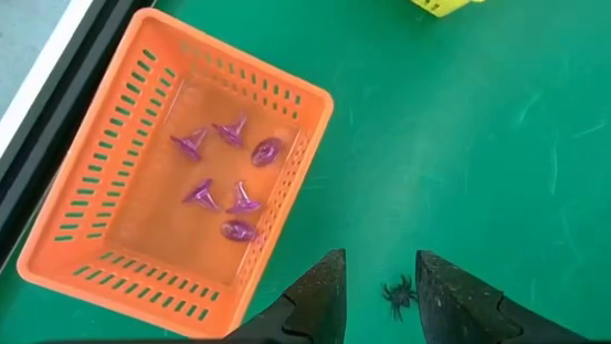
If you covered the half of the photo that does show the black spider, which half would stay visible, right or left? left
With 12 o'clock as straight ahead, which is closer to the direction of the black spider for a viewer at the camera looking where it looks: 3 o'clock or 9 o'clock? 3 o'clock
